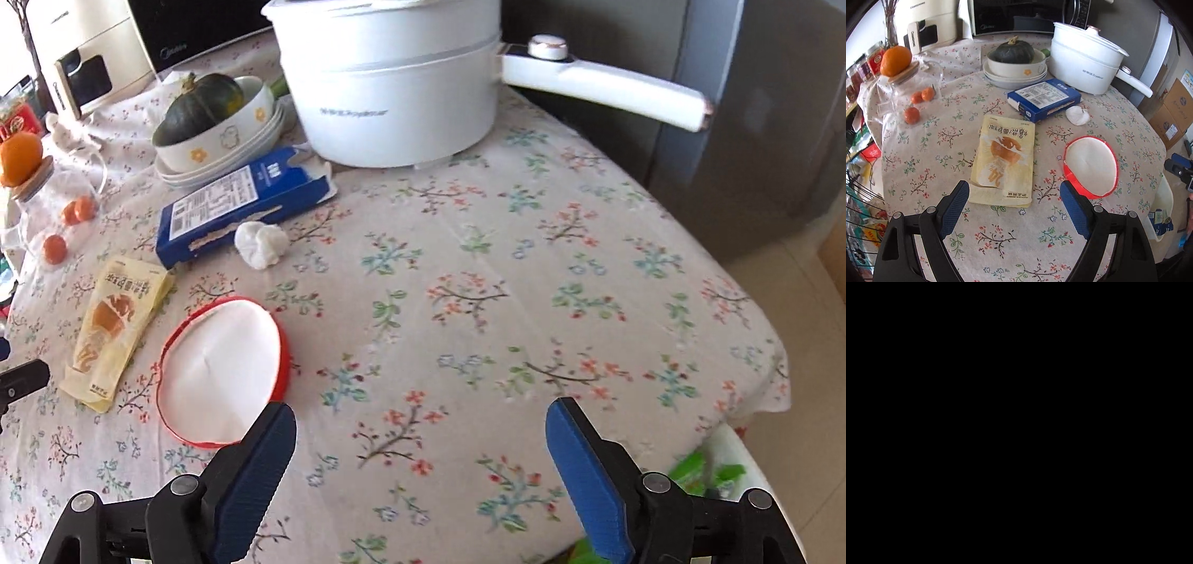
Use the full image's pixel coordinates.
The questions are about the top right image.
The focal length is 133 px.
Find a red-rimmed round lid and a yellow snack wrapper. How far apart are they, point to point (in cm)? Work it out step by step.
Red-rimmed round lid: at (1091, 166), depth ≈ 21.0 cm
Yellow snack wrapper: at (1004, 160), depth ≈ 20.1 cm
Offset across the image ≈ 15.3 cm
Depth offset = 21.0 - 20.1 = 0.9 cm
Total distance = √(offset across the image² + depth offset²) = √(15.3² + 0.9²) = 15.3 cm
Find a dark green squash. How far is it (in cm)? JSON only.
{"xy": [1014, 52], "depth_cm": 24.6}
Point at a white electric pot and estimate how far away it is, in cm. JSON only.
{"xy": [1087, 63], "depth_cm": 24.4}
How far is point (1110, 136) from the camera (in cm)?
25.0
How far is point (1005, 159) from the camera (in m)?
0.202
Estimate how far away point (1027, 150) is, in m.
0.215
